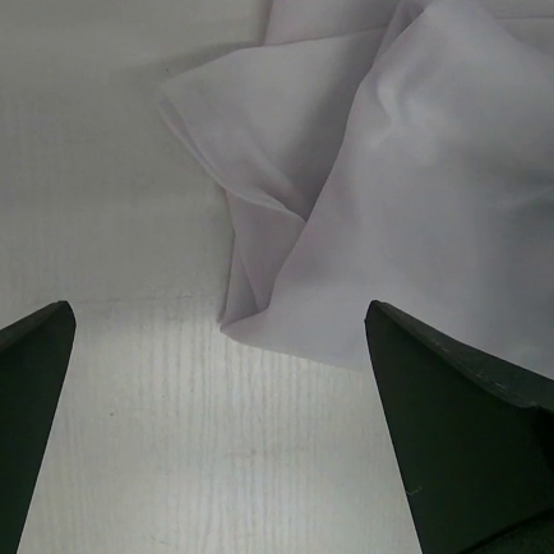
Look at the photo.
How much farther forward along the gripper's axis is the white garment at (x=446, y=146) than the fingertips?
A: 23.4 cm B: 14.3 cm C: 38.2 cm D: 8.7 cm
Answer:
D
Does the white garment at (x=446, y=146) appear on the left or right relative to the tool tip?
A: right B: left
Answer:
A
